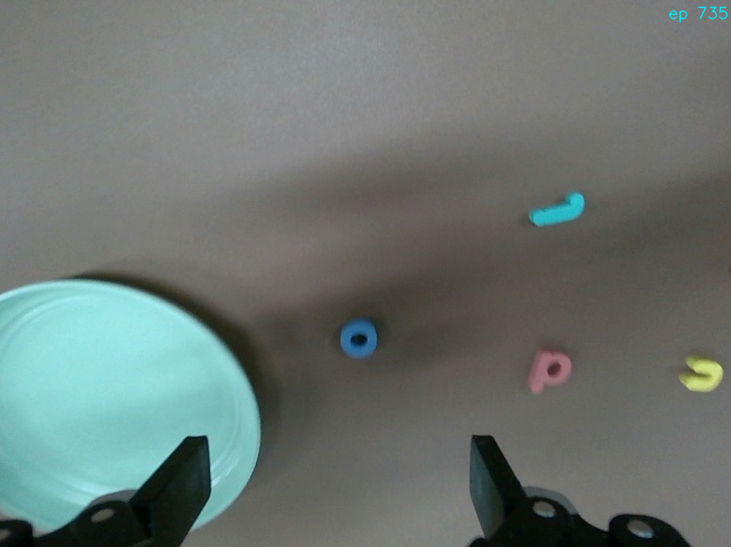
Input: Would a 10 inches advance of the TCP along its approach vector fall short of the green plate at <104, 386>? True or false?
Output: False.
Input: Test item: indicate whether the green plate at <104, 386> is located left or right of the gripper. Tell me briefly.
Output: left
